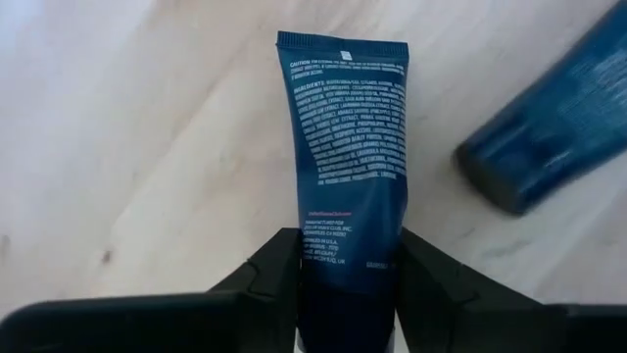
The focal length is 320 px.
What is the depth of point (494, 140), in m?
0.09
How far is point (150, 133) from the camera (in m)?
0.13
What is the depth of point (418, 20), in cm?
11.8
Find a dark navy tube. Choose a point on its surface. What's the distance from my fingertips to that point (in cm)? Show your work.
Where the fingertips would meet: pixel (345, 235), depth ≈ 11.0 cm
Dark navy tube: pixel (350, 158), depth ≈ 8.6 cm
Ahead = object depth − fingertip depth = 8.6 − 11.0 = -2.4 cm
Right of the fingertips ≈ -0.1 cm
Down from the fingertips ≈ -2.5 cm
Distance = √(ahead² + right² + down²) = √((-2.4)² + (-0.1)² + (-2.5)²) = 3.5 cm
